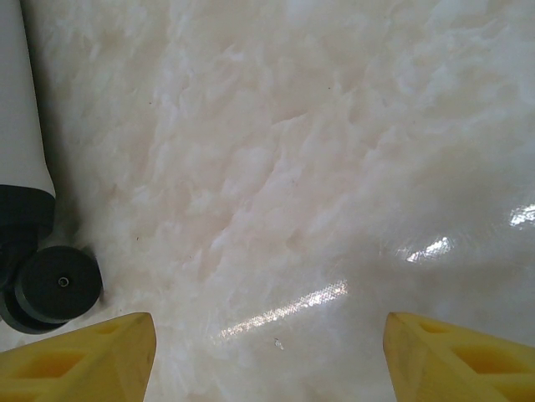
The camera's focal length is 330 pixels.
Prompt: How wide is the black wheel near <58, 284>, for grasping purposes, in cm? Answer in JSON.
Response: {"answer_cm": 5.6}

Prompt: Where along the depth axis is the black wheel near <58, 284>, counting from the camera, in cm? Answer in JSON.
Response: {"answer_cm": 24.0}

